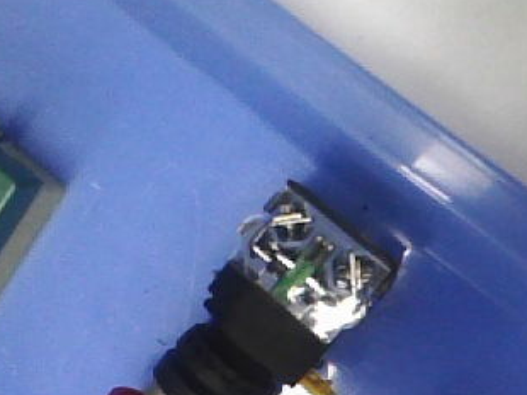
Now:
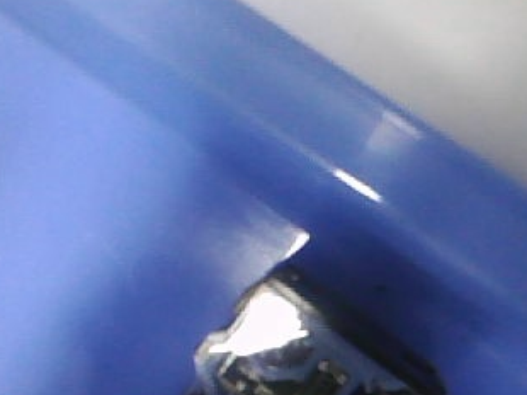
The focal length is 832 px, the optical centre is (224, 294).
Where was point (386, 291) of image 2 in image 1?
[368, 208]
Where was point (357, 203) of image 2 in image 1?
[346, 136]
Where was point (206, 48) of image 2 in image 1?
[258, 35]
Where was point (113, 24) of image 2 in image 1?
[201, 18]
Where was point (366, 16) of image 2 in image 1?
[366, 23]
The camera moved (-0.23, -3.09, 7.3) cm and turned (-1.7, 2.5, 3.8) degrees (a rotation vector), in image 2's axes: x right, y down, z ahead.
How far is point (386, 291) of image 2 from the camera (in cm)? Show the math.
Same point in image 1: (368, 208)
Lens distortion: small
With the camera's turn undone = (368, 208) rotated by (1.7, -2.5, -3.8) degrees = (325, 175)
Disparity in y = 175 − 291 = -116 px
Pixels from centre = 175 − 294 = -119 px
Depth = (focal length × move down − pixels from centre × move ahead) / disparity = (832 × (-3.09) − (-119) × 7.3) / (-116) = (-2570.88 − (-868.7)) / (-116) = -1702.18 / (-116) = 14.7 cm
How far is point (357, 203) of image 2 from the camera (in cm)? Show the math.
Same point in image 1: (346, 136)
Lens distortion: small
With the camera's turn undone = (346, 136) rotated by (1.7, -2.5, -3.8) degrees = (298, 105)
Disparity in y = 105 − 203 = -98 px
Pixels from centre = 105 − 294 = -189 px
Depth = (focal length × move down − pixels from centre × move ahead) / disparity = (832 × (-3.09) − (-189) × 7.3) / (-98) = (-2570.88 − (-1379.7)) / (-98) = -1191.18 / (-98) = 12.2 cm
